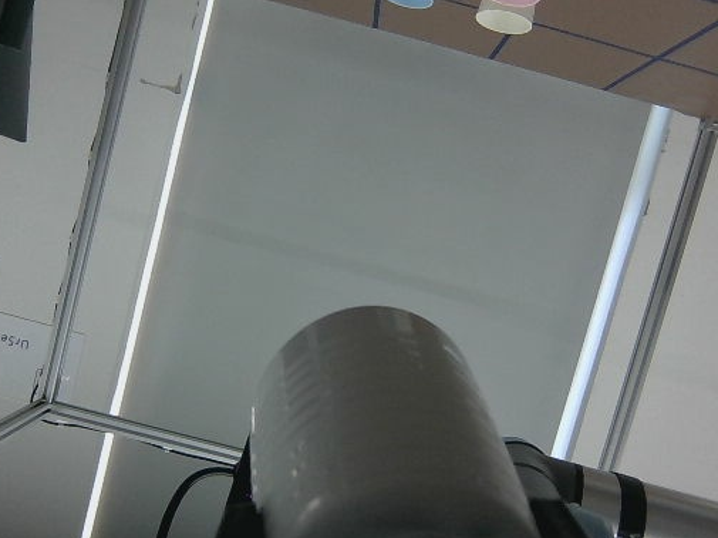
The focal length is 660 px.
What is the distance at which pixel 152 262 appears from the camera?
2549mm

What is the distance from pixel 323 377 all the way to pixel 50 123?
261.3 centimetres

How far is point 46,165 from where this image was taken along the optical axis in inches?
96.44

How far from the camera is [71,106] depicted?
2440 millimetres

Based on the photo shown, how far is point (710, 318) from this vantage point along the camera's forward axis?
2527mm

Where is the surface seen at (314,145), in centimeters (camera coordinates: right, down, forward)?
(-16.8, -46.6, 252.7)

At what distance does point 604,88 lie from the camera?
1.34 metres

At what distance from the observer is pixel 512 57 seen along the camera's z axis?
1.29 m

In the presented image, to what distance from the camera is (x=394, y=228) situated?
100.30 inches

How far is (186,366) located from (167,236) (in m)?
0.51

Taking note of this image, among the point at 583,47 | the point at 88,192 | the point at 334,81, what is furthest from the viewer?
the point at 334,81

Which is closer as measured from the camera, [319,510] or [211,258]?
[319,510]

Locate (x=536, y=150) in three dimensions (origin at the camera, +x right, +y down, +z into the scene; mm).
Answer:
(669, -446, 2526)

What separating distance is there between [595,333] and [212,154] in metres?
1.62

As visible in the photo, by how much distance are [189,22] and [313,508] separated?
263.9cm

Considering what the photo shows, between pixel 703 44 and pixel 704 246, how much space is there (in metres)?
1.70

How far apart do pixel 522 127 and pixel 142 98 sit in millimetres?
1434

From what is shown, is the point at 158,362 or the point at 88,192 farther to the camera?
the point at 158,362

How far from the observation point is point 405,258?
8.384ft

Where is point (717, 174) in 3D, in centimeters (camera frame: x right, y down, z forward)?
(133.2, -35.1, 249.7)

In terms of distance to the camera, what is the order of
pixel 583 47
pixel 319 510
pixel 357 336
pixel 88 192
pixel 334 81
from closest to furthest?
pixel 319 510, pixel 357 336, pixel 583 47, pixel 88 192, pixel 334 81

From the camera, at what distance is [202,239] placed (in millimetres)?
2548

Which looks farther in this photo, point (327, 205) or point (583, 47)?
point (327, 205)
